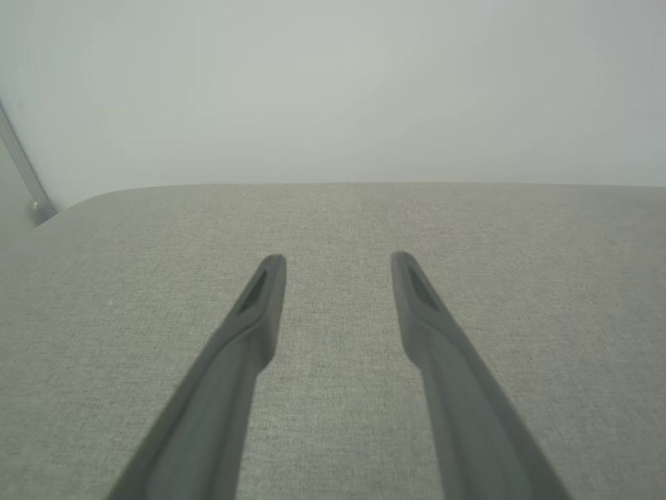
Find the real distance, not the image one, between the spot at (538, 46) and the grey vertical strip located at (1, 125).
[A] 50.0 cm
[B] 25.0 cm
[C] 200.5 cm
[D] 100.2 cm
[D] 100.2 cm
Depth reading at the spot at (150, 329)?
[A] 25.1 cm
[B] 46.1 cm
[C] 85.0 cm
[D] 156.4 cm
[A] 25.1 cm
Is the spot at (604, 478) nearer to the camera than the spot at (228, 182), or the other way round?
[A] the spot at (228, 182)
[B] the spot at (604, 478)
[B] the spot at (604, 478)
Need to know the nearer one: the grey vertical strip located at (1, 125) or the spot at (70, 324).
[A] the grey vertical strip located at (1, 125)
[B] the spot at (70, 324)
[B] the spot at (70, 324)
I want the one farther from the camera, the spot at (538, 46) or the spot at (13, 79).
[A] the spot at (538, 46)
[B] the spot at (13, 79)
[B] the spot at (13, 79)
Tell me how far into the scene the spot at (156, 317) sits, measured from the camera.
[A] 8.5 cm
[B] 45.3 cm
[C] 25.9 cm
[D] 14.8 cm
[C] 25.9 cm
